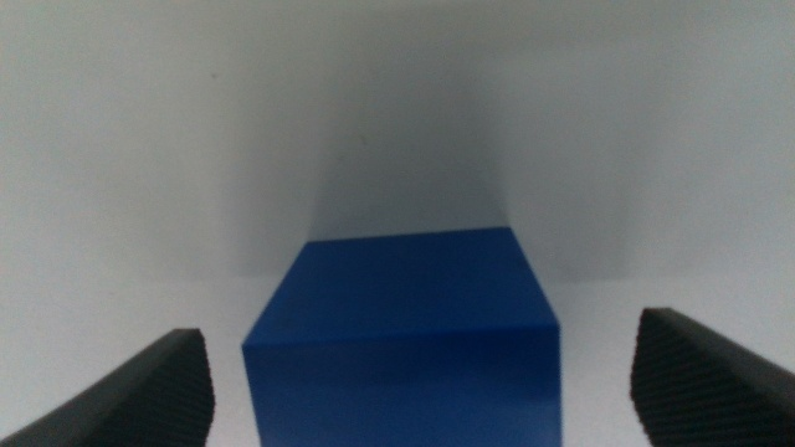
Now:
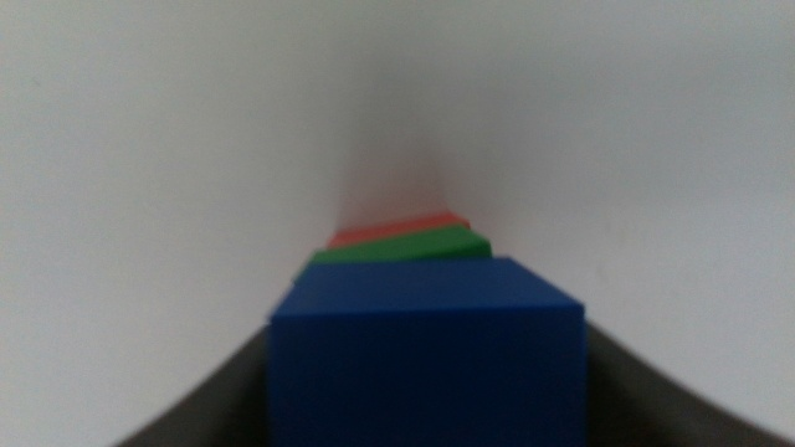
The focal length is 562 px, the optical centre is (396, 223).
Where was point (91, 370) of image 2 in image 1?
out of view
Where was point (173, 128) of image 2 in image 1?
out of view
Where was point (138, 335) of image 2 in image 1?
out of view
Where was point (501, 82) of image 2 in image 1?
out of view
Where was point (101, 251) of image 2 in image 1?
out of view
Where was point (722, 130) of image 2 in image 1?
out of view
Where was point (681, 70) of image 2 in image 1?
out of view
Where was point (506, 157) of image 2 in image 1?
out of view
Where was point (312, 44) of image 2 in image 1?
out of view
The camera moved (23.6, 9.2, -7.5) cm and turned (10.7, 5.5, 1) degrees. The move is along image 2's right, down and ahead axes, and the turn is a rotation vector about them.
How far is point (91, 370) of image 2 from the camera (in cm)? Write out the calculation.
Match in image 1: out of view, so can't triangulate
Estimated depth ≈ 23.6 cm
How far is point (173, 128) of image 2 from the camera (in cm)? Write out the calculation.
Match in image 1: out of view, so can't triangulate
Estimated depth ≈ 22.7 cm
